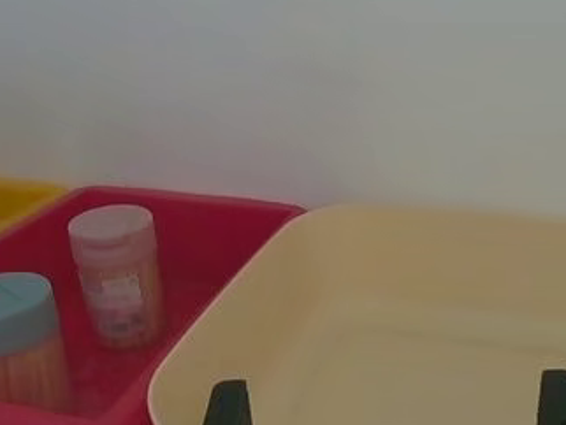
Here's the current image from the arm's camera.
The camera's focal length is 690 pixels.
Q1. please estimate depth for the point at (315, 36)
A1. 44 cm.

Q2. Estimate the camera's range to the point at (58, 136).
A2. 54 cm.

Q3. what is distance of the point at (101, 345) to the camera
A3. 45 cm.

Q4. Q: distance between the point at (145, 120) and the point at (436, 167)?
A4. 21 cm.

